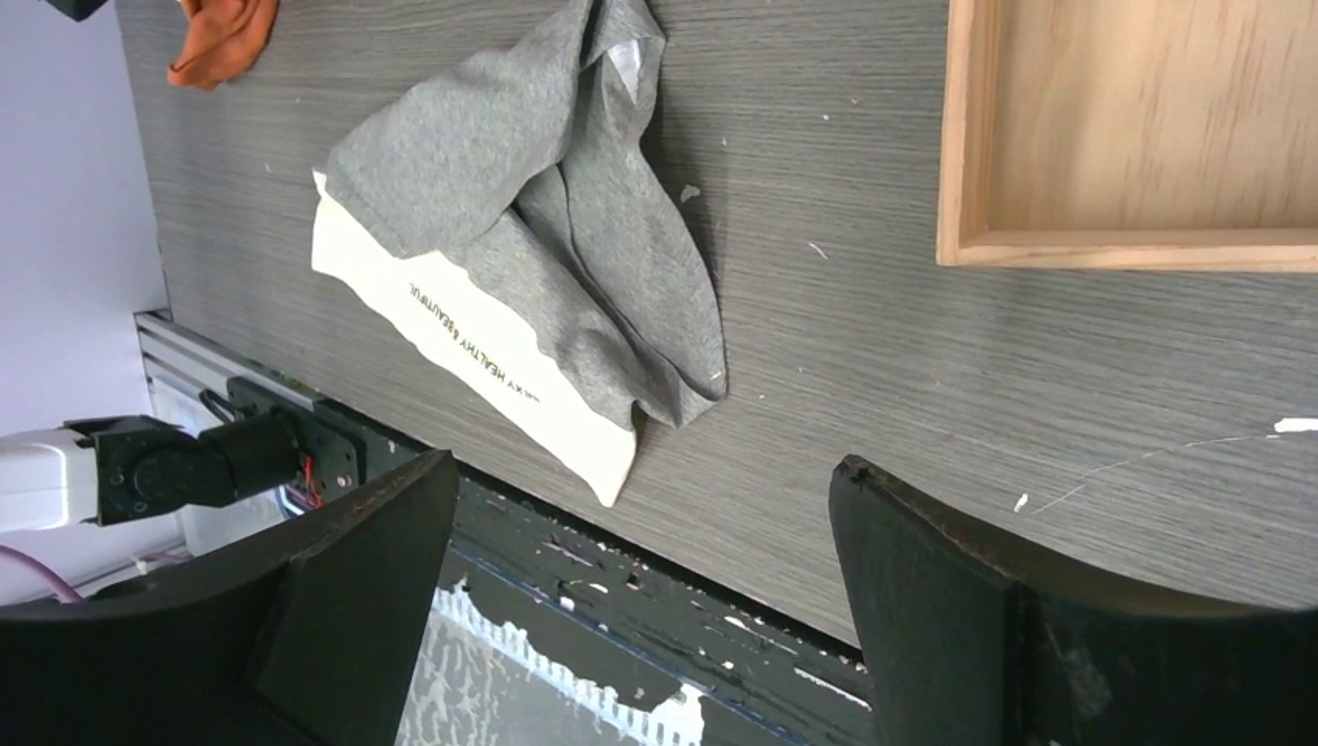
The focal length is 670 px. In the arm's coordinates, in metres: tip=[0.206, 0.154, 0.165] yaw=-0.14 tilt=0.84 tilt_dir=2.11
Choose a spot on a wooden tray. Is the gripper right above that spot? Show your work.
Wooden tray: pixel (1132, 104)
Going straight down, the gripper lands at: (862, 346)
Offset right in the picture ≈ 0.079 m
Offset up in the picture ≈ 0.085 m
Picture right, in the arm's axes = (cos(yaw), sin(yaw)) = (cos(-0.14), sin(-0.14)) = (0.990, -0.140)
Picture up, in the arm's axes = (-sin(yaw), cos(yaw)) = (0.140, 0.990)
Move = offset right × picture right + offset up × picture up = 0.079 × (0.990, -0.140) + 0.085 × (0.140, 0.990) = (0.090, 0.073) m
Goal = tip + move = (0.206, 0.154) + (0.090, 0.073) = (0.296, 0.227) m
Length of the move = √(0.090² + 0.073²) = 0.116 m
Lined up (within 0.02 m)? 0.116 ≥ 0.02, so no
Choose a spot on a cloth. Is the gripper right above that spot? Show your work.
Cloth: pixel (501, 229)
Going straight down, the gripper lands at: (862, 346)
Offset right in the picture ≈ -0.188 m
Offset up in the picture ≈ 0.043 m
Picture right, in the arm's axes = (cos(yaw), sin(yaw)) = (cos(-0.14), sin(-0.14)) = (0.990, -0.140)
Picture up, in the arm's axes = (-sin(yaw), cos(yaw)) = (0.140, 0.990)
Move = offset right × picture right + offset up × picture up = -0.188 × (0.990, -0.140) + 0.043 × (0.140, 0.990) = (-0.180, 0.069) m
Goal = tip + move = (0.206, 0.154) + (-0.180, 0.069) = (0.026, 0.223) m
Length of the move = √((-0.180)² + 0.069²) = 0.193 m
Lined up (within 0.02 m)? 0.193 ≥ 0.02, so no
